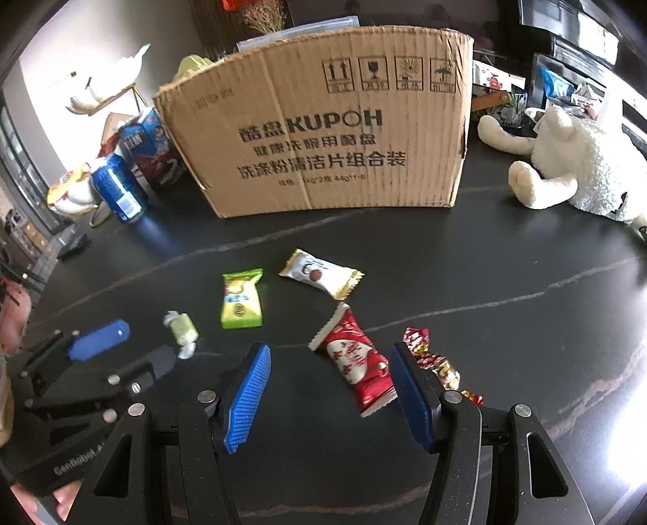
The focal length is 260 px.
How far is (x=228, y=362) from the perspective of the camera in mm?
158

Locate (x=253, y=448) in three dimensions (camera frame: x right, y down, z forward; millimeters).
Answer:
(-43, 111, 119)

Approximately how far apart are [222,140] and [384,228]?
0.148 metres

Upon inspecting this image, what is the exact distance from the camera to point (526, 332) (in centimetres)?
12.6

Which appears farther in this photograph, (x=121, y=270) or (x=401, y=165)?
(x=121, y=270)

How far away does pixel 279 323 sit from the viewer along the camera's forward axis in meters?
0.169

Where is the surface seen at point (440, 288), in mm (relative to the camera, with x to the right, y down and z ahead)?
(80, 17, 161)

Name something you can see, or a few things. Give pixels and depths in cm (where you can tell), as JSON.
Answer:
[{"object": "green packet", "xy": [242, 299], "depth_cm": 17.6}, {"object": "cardboard box", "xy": [326, 130], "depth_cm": 16.0}, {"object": "white plush toy", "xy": [582, 167]}, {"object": "white-and-gold packet", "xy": [322, 276], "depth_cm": 17.4}, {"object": "red-gold foil candy", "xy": [429, 357], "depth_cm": 12.2}, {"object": "blue can", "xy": [119, 187], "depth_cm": 27.4}]

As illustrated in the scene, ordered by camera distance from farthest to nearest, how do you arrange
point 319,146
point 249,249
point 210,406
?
point 249,249
point 319,146
point 210,406

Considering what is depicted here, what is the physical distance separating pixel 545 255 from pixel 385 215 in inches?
5.86

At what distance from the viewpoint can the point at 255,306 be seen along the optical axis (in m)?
0.175

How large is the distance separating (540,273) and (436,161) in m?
0.123

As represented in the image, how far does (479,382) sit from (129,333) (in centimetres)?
29.2

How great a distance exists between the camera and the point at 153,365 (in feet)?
0.541

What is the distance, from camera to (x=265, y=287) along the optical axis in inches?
7.49

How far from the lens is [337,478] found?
10.1 centimetres

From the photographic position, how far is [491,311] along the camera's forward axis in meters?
0.142

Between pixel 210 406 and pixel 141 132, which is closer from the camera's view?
pixel 210 406
